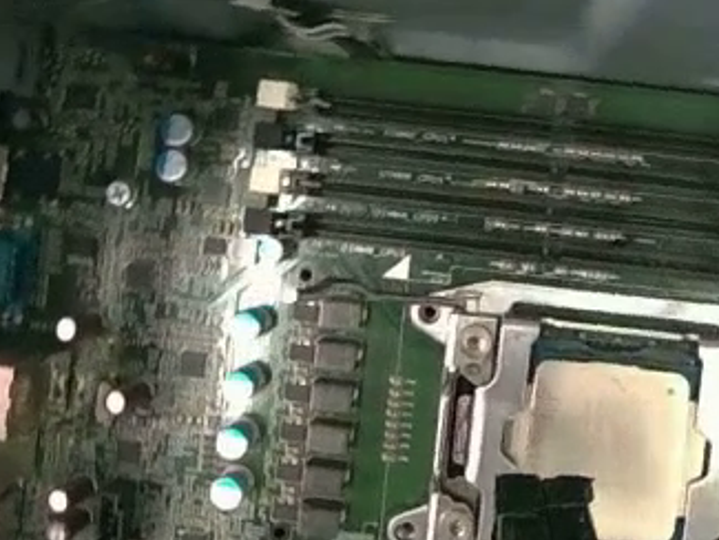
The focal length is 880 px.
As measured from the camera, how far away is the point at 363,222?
22.4 centimetres

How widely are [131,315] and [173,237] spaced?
2.3 cm

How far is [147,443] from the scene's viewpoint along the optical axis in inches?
9.39

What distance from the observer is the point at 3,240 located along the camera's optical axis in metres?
0.233

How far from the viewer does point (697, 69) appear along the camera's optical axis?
7.36 inches

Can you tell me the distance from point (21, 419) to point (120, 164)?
0.213 ft

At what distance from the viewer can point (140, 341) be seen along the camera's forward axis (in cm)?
23.7

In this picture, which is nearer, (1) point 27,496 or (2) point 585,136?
(2) point 585,136

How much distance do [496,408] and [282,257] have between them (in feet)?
0.211

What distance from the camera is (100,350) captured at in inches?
9.38

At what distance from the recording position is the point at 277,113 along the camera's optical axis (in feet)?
0.715

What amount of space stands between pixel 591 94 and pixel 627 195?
0.027 m

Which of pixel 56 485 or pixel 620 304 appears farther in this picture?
pixel 56 485

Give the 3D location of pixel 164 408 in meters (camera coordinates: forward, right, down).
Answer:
(0.237, -0.049, 0.035)

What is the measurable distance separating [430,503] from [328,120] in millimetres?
98

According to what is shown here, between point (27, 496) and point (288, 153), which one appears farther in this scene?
point (27, 496)

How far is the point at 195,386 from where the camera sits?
0.236 meters

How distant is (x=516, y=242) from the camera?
21.8cm

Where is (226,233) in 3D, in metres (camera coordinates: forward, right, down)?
(0.231, -0.033, -0.010)

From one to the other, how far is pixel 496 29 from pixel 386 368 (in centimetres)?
9.1

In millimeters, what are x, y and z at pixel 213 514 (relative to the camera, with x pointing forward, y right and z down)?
(238, -36, 61)
